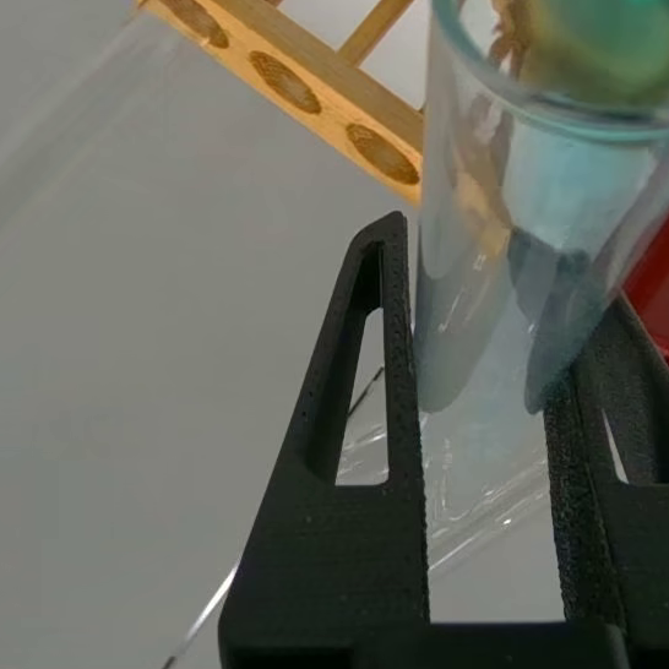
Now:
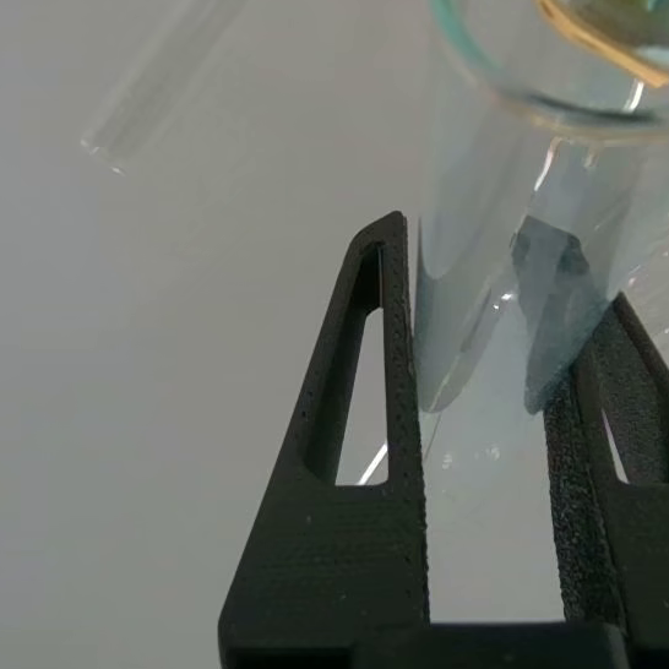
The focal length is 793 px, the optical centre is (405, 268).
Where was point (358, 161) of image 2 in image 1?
[198, 301]
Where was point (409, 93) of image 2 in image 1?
[257, 236]
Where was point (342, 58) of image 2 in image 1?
[190, 195]
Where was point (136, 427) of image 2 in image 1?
out of view
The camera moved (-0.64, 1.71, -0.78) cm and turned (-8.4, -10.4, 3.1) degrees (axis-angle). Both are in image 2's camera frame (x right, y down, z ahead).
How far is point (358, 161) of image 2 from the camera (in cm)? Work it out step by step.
Match in image 1: (198, 301)
Lens distortion: small
With the camera's turn undone = (198, 301) rotated by (8.4, 10.4, -3.1) degrees = (345, 192)
Shift in y = 192 − 161 = 31 px
Pixels from centre = 192 − 268 = -76 px
Depth = (focal length × move down − pixels from centre × move ahead) / shift = (793 × 1.71 − (-76) × (-0.78)) / 31 = (1356.03 − 59.28) / 31 = 1296.75 / 31 = 41.8 cm
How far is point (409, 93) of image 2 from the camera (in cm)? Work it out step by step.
Match in image 1: (257, 236)
Lens distortion: small
With the camera's turn undone = (257, 236) rotated by (8.4, 10.4, -3.1) degrees = (397, 124)
Shift in y = 124 − 93 = 31 px
Pixels from centre = 124 − 268 = -144 px
Depth = (focal length × move down − pixels from centre × move ahead) / shift = (793 × 1.71 − (-144) × (-0.78)) / 31 = (1356.03 − 112.32) / 31 = 1243.71 / 31 = 40.1 cm
